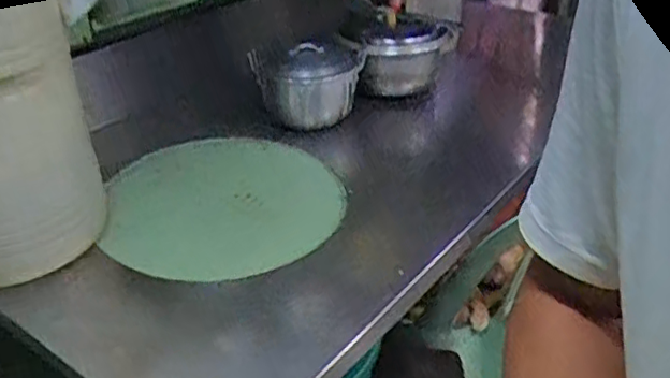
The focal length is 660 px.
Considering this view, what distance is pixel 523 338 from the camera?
0.395 metres

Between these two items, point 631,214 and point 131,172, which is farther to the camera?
point 131,172

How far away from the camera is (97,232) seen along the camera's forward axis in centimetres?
116.4

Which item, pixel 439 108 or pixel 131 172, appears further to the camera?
pixel 439 108

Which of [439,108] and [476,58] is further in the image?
[476,58]

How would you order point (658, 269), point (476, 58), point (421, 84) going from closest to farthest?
point (658, 269) → point (421, 84) → point (476, 58)

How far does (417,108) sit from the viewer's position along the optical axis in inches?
54.92

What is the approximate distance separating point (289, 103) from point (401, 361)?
0.656m

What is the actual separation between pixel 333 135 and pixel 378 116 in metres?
0.109

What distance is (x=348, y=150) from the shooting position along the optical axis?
4.174 ft

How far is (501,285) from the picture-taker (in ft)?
4.281

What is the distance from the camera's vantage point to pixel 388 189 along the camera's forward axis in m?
1.420

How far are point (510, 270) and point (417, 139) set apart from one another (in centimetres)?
34.0

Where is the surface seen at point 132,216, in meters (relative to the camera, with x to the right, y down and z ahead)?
(-0.356, 0.048, 1.167)

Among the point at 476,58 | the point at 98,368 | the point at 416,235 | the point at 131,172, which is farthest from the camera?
the point at 476,58

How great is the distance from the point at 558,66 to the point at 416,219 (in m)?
1.286

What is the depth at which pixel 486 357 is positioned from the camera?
4.240 feet

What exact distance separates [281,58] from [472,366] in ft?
2.411

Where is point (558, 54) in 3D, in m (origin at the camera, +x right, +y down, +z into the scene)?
(0.865, -0.521, 2.566)

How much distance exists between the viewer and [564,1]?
2.246 meters

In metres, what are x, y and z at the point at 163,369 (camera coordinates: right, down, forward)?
(-0.245, 0.259, 0.949)

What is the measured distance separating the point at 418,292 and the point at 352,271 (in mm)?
478

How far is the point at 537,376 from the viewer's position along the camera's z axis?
0.382 m
